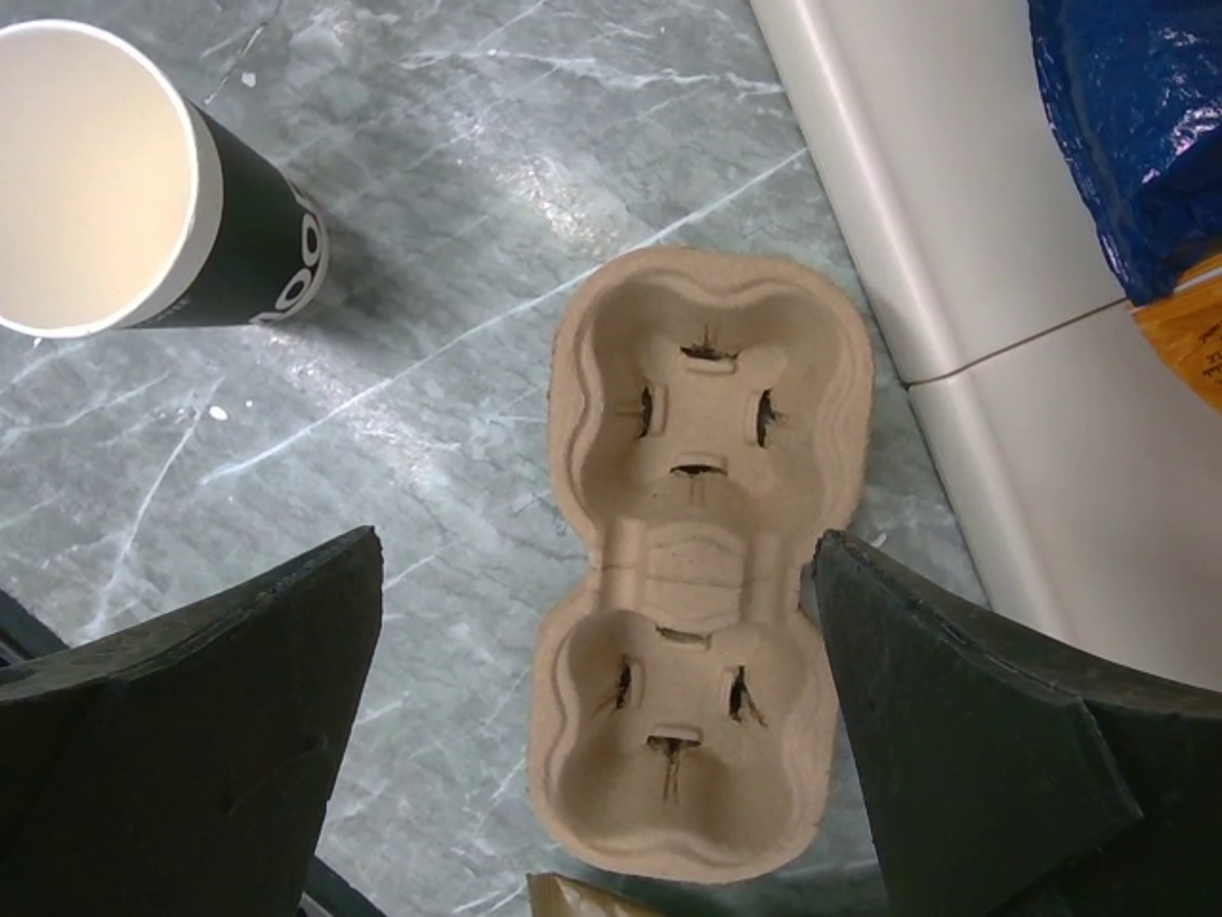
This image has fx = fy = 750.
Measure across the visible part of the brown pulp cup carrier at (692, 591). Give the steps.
True span ≈ 21.2 cm
Edge pixels: (666, 877), (723, 254)
Apparent span = √((723 - 666)² + (877 - 254)²) = 626 px
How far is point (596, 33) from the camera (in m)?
0.30
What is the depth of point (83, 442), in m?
0.34
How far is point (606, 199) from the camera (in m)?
0.31
